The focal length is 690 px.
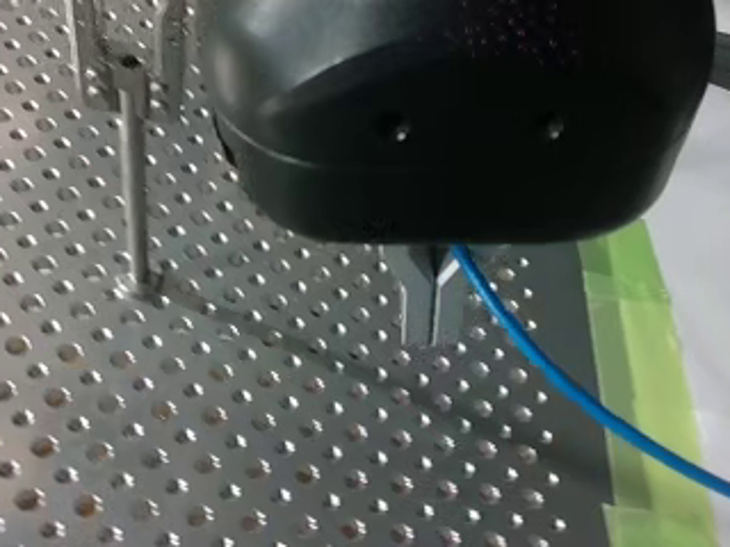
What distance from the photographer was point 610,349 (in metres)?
0.355

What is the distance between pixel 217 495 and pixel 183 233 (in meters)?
0.126

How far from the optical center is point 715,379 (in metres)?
0.360

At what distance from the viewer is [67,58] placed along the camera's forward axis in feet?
1.229

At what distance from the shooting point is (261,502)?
0.271 m

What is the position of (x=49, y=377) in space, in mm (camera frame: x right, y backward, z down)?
(-126, -279, 41)

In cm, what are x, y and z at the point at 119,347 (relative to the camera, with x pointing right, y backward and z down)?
(-10.3, -29.3, 3.1)

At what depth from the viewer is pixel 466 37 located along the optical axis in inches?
2.76

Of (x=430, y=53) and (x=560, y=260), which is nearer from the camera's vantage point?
(x=430, y=53)

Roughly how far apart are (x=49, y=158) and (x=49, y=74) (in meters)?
0.057

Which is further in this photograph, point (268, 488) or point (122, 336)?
point (122, 336)

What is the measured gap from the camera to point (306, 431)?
0.971 ft

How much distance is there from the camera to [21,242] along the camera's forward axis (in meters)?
0.311

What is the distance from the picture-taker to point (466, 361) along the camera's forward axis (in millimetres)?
330

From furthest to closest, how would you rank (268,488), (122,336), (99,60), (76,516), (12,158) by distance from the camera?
(12,158) → (122,336) → (268,488) → (76,516) → (99,60)

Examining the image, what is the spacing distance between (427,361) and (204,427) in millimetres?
106

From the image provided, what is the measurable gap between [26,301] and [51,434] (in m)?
0.062

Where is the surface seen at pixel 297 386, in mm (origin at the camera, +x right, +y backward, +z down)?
(-29, -303, 50)

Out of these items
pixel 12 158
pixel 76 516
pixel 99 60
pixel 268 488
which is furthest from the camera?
pixel 12 158

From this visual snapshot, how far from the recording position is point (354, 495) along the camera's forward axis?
28.1cm

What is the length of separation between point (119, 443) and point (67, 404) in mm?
26

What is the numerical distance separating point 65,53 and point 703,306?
0.375m

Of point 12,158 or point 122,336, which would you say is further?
point 12,158
